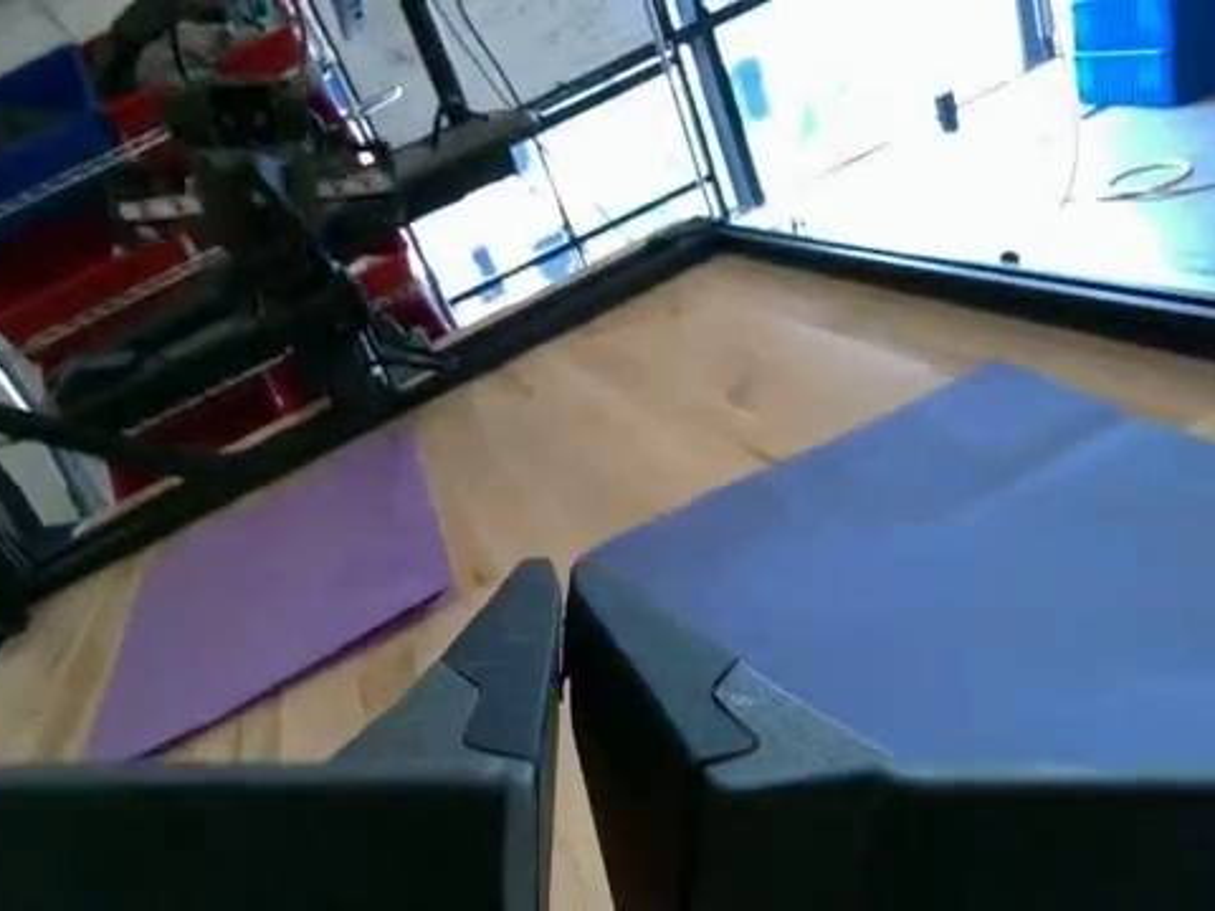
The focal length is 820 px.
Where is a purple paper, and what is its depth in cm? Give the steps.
Location: (277, 583)
Edge pixels: (112, 678), (429, 497)
Apparent size = sqrt((429 - 112)^2 + (678 - 497)^2) = 365 px
Actual size ≈ 24.0 cm
Distance from the camera = focal length * actual size / apparent size = 820 * 24.0 / 365 = 53.9 cm
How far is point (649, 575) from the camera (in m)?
0.384
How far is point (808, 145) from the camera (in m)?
3.347
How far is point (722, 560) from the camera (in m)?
0.371
